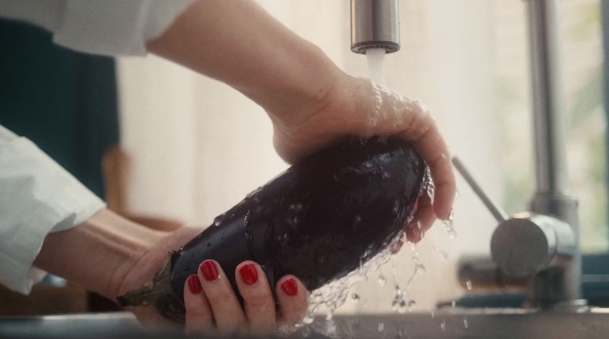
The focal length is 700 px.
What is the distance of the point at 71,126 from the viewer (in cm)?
179

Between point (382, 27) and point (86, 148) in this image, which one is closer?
point (382, 27)

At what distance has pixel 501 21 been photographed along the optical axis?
1118 millimetres

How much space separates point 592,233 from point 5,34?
59.8 inches

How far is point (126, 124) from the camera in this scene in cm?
161

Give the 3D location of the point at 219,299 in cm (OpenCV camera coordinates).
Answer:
(-6, 10, 52)

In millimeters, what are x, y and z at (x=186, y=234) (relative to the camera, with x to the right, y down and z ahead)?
(-120, 66, 721)

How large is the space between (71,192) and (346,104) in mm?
356

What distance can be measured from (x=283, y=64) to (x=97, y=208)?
1.27ft

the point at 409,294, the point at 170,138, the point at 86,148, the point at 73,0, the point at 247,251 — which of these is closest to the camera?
the point at 73,0

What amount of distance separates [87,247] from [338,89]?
36 cm

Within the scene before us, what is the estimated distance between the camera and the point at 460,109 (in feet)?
3.50

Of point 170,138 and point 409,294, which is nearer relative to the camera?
point 409,294

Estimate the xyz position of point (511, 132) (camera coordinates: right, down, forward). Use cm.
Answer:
(33, -6, 113)

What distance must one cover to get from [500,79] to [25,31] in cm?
128

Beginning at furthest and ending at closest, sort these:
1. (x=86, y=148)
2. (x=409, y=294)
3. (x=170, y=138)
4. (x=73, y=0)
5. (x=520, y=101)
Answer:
1. (x=86, y=148)
2. (x=170, y=138)
3. (x=520, y=101)
4. (x=409, y=294)
5. (x=73, y=0)

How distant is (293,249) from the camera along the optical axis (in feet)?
1.66

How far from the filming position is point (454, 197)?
2.07 ft

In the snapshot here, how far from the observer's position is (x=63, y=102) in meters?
1.79

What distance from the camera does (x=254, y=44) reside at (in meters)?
0.40

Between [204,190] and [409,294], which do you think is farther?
[204,190]

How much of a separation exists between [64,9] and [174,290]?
0.92 ft

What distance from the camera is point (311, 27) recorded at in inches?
40.2
